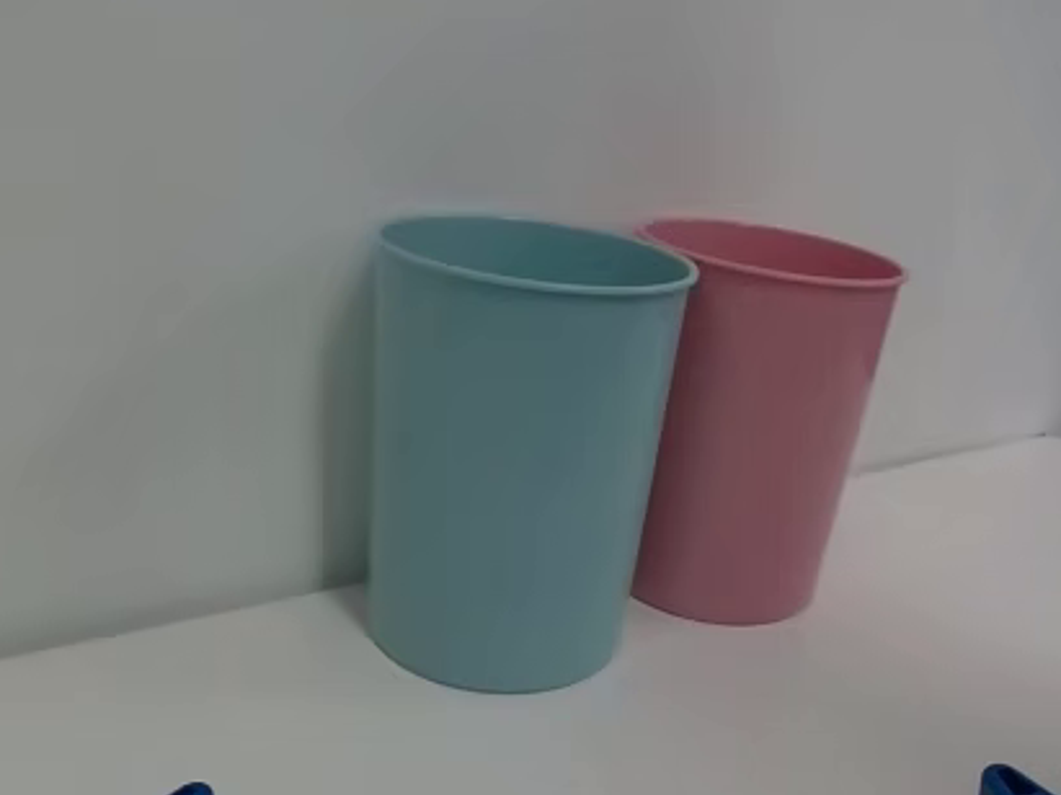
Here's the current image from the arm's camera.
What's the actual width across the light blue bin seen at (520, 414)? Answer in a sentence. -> It measures about 14.3 cm.
